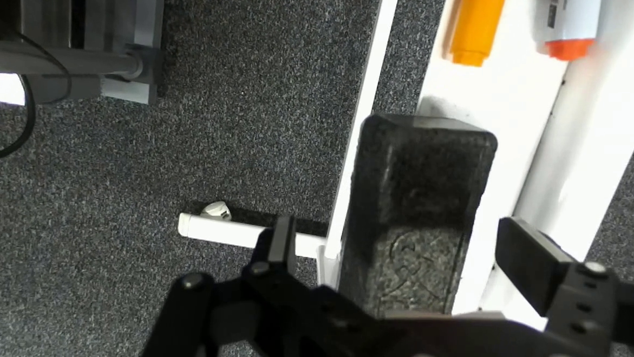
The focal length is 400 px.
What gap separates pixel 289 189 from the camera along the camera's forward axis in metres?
0.940

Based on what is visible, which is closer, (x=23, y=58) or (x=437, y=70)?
(x=437, y=70)

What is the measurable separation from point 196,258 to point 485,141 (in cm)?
96.1

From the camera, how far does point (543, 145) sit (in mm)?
192

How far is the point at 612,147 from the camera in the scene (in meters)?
0.172

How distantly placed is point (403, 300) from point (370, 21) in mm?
769

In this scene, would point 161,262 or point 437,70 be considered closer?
point 437,70

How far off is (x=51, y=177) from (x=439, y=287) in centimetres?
106.7

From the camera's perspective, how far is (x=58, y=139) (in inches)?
36.98

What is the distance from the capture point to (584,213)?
0.182 m

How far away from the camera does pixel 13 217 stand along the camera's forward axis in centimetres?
103.0

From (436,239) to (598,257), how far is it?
44.73 inches

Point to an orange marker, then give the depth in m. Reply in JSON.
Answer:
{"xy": [476, 27], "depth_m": 0.166}

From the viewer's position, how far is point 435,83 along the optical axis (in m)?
0.181

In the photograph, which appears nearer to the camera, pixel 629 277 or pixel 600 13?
pixel 600 13

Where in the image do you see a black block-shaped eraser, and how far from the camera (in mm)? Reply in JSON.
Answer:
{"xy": [413, 206], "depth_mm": 159}

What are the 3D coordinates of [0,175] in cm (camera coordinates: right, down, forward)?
(-78.5, -0.6, 99.8)

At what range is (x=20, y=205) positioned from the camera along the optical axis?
1.017 metres

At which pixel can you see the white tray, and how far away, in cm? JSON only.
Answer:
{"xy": [457, 97], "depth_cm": 18.4}

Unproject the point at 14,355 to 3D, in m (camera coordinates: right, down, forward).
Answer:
(-0.885, 0.519, 1.167)
